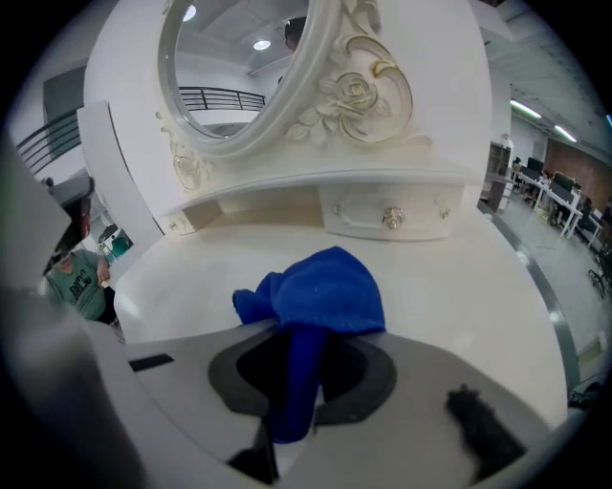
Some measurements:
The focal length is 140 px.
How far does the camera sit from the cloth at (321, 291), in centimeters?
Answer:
9.5 cm
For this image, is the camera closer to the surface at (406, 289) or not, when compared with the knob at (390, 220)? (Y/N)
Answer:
Y
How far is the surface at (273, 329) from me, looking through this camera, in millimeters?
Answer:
80 mm
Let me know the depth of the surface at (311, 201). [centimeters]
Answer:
30.2 cm
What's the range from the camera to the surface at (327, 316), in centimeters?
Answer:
8.4 cm
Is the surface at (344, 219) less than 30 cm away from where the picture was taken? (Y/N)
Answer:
Y
